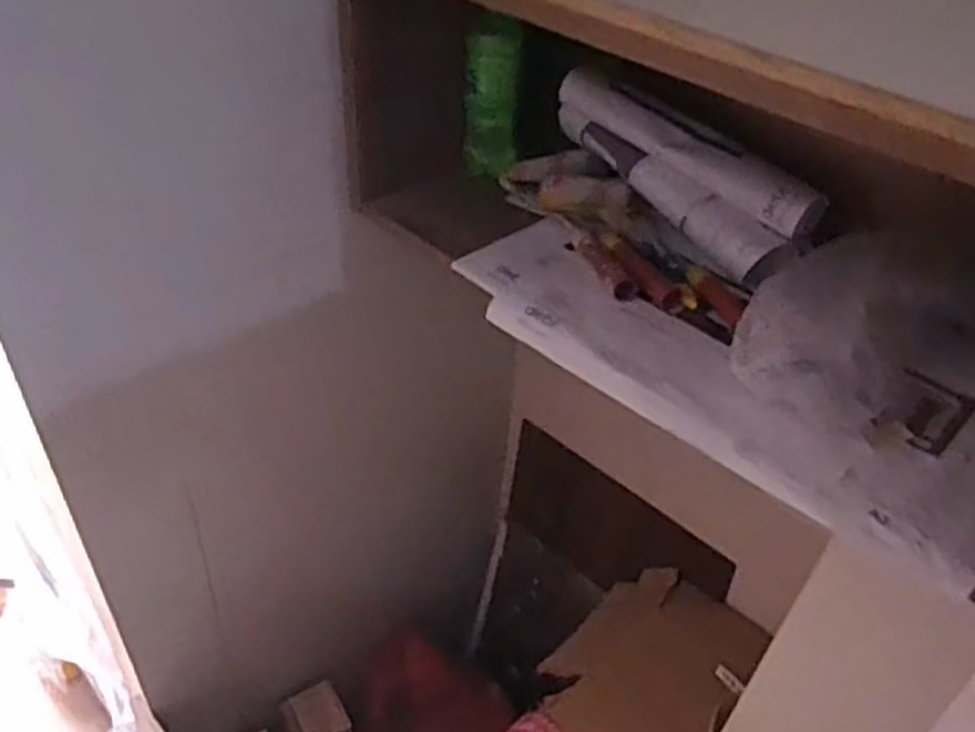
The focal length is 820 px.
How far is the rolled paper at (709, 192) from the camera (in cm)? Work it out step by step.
Edge pixels: (559, 113), (806, 249)
Real size ≈ 31.1 cm
Size in pixels = √((806 - 559)² + (249 - 113)²) = 282 px
Distance = focal length · real size / size in pixels = 820 · 31.1 / 282 = 90.4 cm
